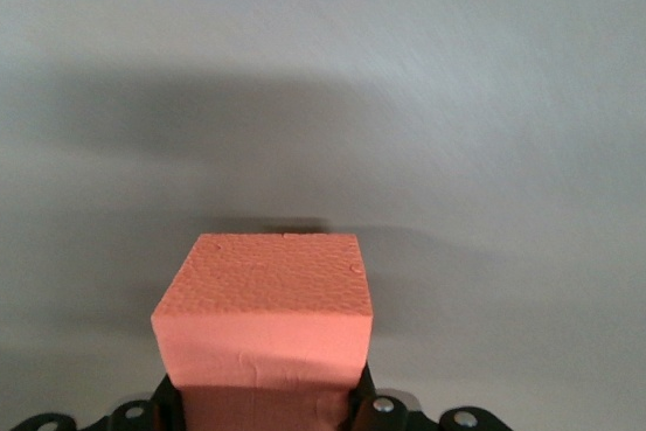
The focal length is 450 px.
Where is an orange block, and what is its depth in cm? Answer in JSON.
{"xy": [262, 320], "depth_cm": 11.4}
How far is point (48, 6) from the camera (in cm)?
18.9
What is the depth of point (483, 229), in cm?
20.3
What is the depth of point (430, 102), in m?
0.192
